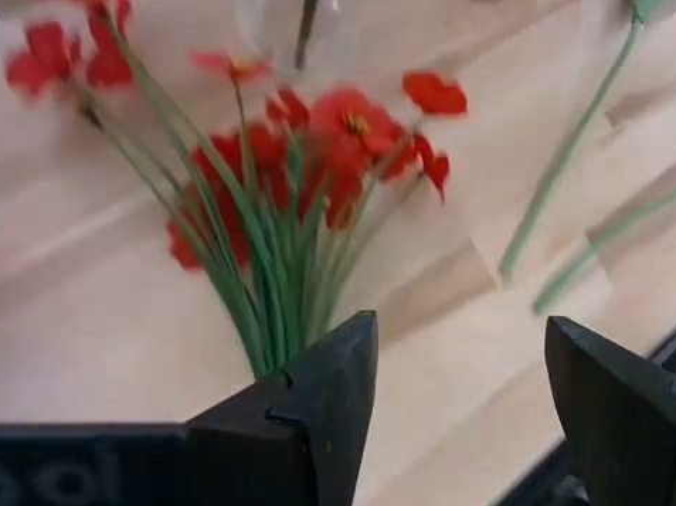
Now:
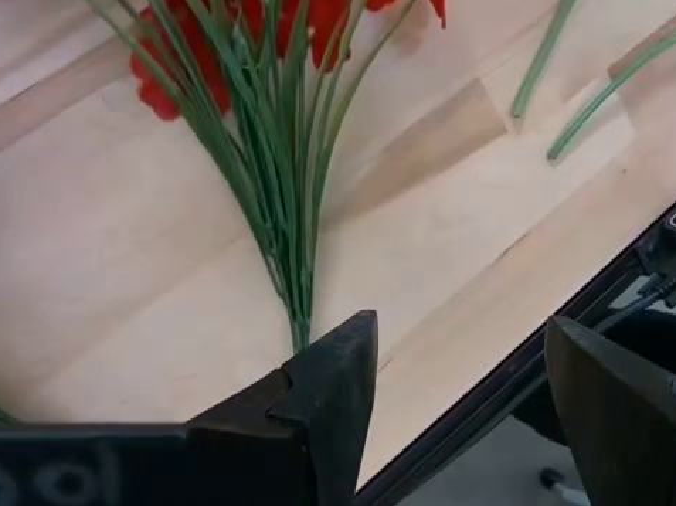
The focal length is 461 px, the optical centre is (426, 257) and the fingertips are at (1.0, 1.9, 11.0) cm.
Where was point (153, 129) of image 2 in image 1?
[177, 281]
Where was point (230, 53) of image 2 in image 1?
[255, 220]
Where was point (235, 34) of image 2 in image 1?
[262, 204]
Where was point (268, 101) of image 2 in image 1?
[283, 259]
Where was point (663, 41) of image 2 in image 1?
[636, 211]
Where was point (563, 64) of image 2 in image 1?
[546, 229]
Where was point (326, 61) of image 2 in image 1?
[339, 223]
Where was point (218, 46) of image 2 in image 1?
[245, 215]
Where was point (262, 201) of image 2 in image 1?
[267, 349]
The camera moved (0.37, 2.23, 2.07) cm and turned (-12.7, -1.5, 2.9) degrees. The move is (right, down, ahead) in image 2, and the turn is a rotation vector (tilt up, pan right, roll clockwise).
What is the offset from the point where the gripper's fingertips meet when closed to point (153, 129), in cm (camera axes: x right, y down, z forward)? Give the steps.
Same point in image 1: (177, 281)
Lens distortion: small
With the camera's turn undone = (177, 281) rotated by (12.7, 1.5, -2.9) degrees = (189, 191)
Parallax in y = 191 - 129 = 62 px
Pixels from centre = 191 - 257 = -66 px
Depth = (focal length * move down - pixels from centre * move ahead) / parallax = (461 * 2.23 - (-66) * 2.07) / 62 = (1028.03 - (-136.62)) / 62 = 1164.65 / 62 = 18.8 cm
Right of the camera = (x - centre x) * depth / focal length = (153 - 426) * 18.8 / 461 = -11.1 cm
Down from the camera = (y - centre y) * depth / focal length = (129 - 257) * 18.8 / 461 = -5.2 cm
From the fingertips = (right, down, depth) - fingertips = (-11.1, -5.2, 18.8) - (1.0, 1.9, 11.0) = (-12.1, -7.1, 7.8) cm
Between the fingers? no
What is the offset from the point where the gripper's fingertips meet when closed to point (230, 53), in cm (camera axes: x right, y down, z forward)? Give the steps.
Same point in image 1: (255, 220)
Lens distortion: small
With the camera's turn undone = (255, 220) rotated by (12.7, 1.5, -2.9) degrees = (258, 123)
Parallax in y = 123 - 53 = 70 px
Pixels from centre = 123 - 257 = -134 px
Depth = (focal length * move down - pixels from centre * move ahead) / parallax = (461 * 2.23 - (-134) * 2.07) / 70 = (1028.03 - (-277.38)) / 70 = 1305.41 / 70 = 18.6 cm
Right of the camera ≈ -8.1 cm
Down from the camera ≈ -8.4 cm
From the fingertips = (right, down, depth) - fingertips = (-8.1, -8.4, 18.6) - (1.0, 1.9, 11.0) = (-9.1, -10.3, 7.6) cm
Between the fingers? no
